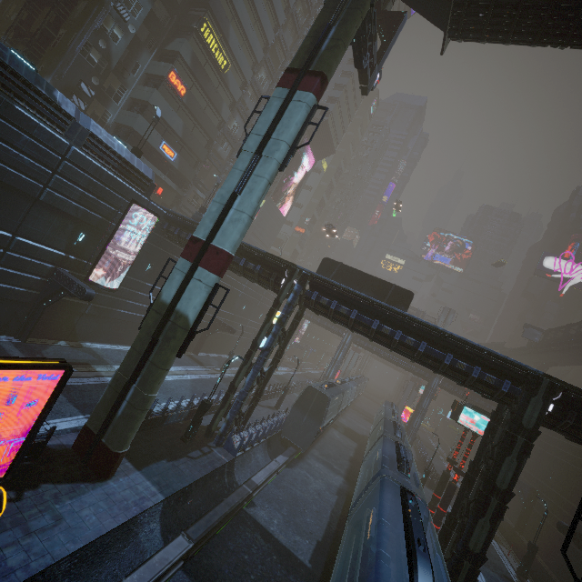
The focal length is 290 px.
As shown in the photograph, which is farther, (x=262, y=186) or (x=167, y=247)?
(x=167, y=247)

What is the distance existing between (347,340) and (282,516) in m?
31.6

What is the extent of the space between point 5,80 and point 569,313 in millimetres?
112912

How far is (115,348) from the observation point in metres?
24.2

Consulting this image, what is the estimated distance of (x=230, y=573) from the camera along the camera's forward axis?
11602 millimetres

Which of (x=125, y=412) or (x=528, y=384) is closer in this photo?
(x=125, y=412)

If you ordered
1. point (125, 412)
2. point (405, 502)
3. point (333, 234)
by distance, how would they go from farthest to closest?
1. point (333, 234)
2. point (125, 412)
3. point (405, 502)

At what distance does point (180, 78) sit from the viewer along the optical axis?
98.4 ft

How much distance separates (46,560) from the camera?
26.3ft

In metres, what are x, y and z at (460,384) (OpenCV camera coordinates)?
(9.28, 5.10, 15.92)

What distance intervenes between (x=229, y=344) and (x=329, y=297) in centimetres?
2721

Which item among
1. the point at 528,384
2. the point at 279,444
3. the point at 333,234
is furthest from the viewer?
the point at 333,234

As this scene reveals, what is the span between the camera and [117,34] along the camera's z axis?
25406mm

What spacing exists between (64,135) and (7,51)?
373 cm

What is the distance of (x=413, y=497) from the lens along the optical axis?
11.0 meters

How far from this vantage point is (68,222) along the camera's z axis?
1825 centimetres

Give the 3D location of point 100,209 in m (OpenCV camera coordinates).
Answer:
(-12.65, -5.41, 19.33)

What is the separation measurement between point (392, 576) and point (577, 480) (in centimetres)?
3120

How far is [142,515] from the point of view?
11.0m

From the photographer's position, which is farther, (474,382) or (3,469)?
(474,382)

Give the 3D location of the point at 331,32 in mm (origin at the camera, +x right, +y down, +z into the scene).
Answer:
(1846, -11801, 13273)

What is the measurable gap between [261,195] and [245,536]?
1581cm

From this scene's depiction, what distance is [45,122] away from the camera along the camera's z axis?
621 inches
